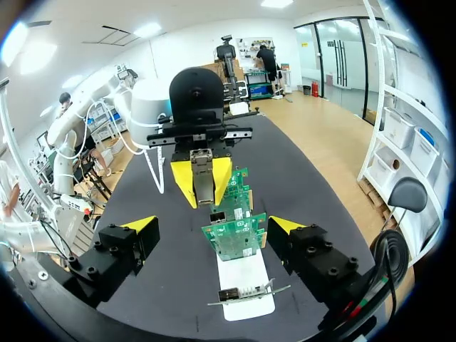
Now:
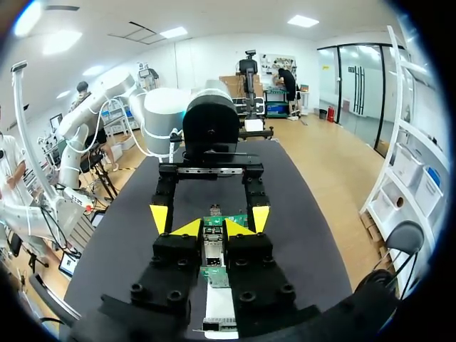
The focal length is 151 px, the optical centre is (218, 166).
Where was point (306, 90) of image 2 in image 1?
[287, 69]
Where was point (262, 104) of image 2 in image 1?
[245, 87]
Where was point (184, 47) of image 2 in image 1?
[159, 43]
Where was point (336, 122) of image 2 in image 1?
[321, 96]
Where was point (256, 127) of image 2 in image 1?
[242, 109]
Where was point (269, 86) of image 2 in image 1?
[249, 69]
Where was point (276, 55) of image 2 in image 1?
[253, 38]
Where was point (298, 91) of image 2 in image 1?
[279, 70]
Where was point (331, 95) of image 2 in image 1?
[313, 71]
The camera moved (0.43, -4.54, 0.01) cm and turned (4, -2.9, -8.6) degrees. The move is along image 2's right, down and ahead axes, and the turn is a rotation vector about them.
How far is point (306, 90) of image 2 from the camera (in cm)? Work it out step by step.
In image 1: (287, 69)
Lens distortion: too large to triangulate
Depth by eye ≈ 344.1 cm
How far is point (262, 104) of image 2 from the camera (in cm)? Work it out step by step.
In image 1: (245, 87)
Lens distortion: too large to triangulate
Depth by eye ≈ 305.6 cm
